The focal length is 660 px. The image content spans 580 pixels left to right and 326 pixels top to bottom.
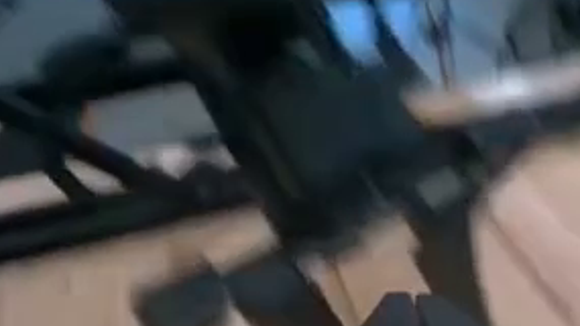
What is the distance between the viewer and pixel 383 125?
244mm

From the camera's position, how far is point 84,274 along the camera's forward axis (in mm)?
594

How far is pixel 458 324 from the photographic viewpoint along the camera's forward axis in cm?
8.9

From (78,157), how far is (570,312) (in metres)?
0.426

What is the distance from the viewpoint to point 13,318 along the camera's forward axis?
552 millimetres

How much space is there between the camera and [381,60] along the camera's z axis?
240 mm

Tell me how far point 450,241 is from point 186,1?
136 millimetres

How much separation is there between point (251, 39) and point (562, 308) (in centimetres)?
33.0

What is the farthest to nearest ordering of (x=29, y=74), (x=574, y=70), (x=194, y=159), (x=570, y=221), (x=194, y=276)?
1. (x=29, y=74)
2. (x=574, y=70)
3. (x=194, y=159)
4. (x=570, y=221)
5. (x=194, y=276)

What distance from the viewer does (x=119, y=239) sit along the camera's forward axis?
0.637m

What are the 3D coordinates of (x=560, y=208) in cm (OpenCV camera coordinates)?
(24.4, 4.1, 57.2)

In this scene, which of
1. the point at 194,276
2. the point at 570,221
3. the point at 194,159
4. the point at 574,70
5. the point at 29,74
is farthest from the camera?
the point at 29,74

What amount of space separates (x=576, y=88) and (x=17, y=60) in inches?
29.11

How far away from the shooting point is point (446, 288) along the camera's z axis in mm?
275

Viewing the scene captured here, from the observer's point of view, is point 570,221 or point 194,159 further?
point 194,159

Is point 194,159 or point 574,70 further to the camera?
point 574,70

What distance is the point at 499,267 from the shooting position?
1.683 feet

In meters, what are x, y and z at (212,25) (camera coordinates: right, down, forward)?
(-0.027, -0.049, 0.245)

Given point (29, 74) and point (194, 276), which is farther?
point (29, 74)

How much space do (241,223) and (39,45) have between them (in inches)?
20.53

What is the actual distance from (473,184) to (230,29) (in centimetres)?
11.4

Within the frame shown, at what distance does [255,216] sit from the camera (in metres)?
0.633

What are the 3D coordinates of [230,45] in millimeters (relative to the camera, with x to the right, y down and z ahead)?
(-21, -44, 258)
